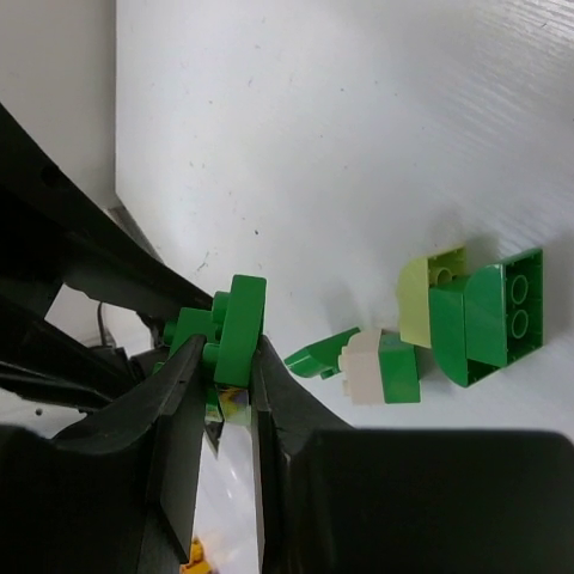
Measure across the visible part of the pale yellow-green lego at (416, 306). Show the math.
Real size ≈ 5.0 cm
Opposite edges: (401, 339), (443, 251)
Apparent size = sqrt((443 - 401)^2 + (339 - 251)^2) = 98 px
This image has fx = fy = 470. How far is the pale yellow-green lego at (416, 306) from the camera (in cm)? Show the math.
Distance = focal length * real size / apparent size = 470 * 5.0 / 98 = 24.0 cm
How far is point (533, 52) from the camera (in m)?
0.192
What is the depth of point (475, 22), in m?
0.209
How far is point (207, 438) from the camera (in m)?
0.618
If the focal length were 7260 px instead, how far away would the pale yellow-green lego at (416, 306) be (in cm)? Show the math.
Distance = focal length * real size / apparent size = 7260 * 5.0 / 98 = 370.4 cm
